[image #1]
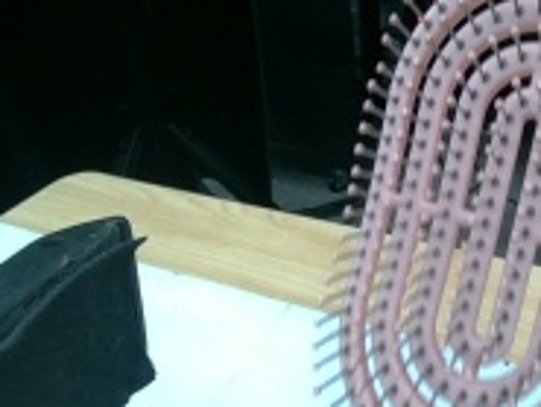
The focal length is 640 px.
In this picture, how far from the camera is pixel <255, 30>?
1.30 m
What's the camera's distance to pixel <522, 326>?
0.30 m
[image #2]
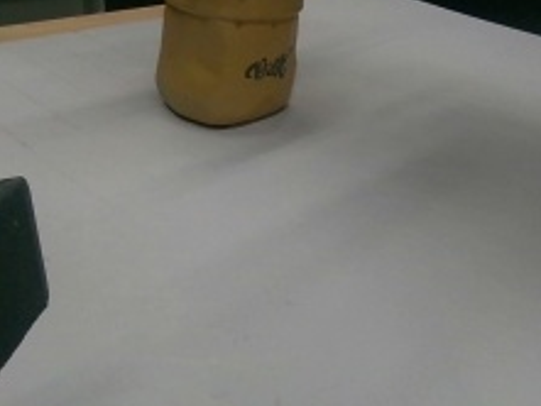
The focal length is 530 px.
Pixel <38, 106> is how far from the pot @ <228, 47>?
0.12 m
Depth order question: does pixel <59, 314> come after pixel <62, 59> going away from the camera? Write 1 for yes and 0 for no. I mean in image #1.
0
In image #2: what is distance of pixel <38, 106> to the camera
0.31 m
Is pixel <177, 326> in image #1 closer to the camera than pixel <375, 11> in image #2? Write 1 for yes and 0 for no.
1
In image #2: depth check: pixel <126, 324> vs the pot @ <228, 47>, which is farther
the pot @ <228, 47>
